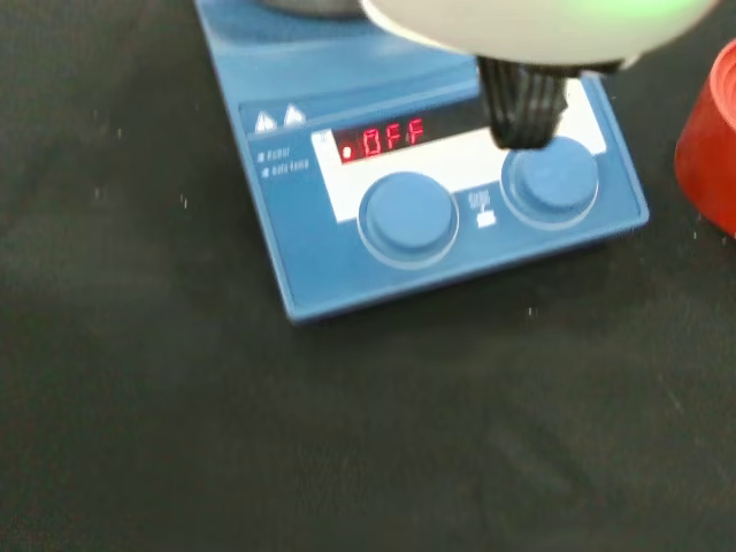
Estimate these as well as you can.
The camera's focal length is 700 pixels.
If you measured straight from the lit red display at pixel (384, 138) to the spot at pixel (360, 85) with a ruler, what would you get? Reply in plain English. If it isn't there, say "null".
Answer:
Roughly 0.028 m.
